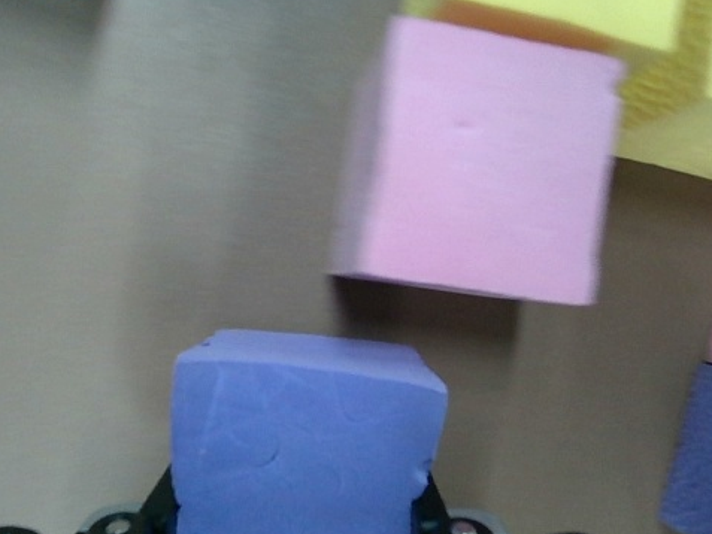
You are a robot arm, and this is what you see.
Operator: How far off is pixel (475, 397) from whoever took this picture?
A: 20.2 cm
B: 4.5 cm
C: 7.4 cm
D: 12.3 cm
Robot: A
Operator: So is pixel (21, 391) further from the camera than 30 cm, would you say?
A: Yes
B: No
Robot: B
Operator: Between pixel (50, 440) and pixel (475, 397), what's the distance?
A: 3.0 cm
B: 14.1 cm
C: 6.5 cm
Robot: B
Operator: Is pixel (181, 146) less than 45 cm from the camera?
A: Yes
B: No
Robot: A
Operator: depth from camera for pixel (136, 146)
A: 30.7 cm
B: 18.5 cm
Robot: B
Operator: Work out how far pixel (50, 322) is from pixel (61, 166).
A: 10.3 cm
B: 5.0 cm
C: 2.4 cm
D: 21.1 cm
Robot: B
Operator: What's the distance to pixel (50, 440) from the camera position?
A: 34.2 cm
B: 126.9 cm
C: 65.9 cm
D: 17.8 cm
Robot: D
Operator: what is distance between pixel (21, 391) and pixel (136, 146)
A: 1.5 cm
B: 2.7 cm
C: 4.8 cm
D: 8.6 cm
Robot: D
